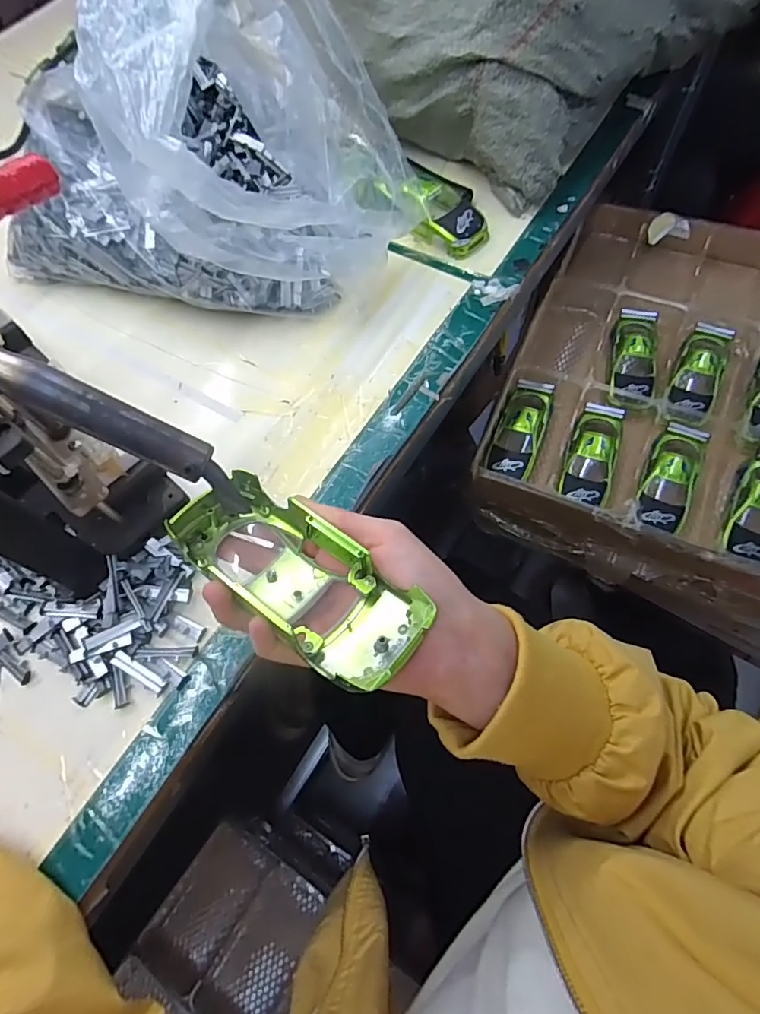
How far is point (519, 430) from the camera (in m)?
0.564
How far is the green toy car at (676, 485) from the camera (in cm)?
54.7
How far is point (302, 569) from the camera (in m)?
0.226
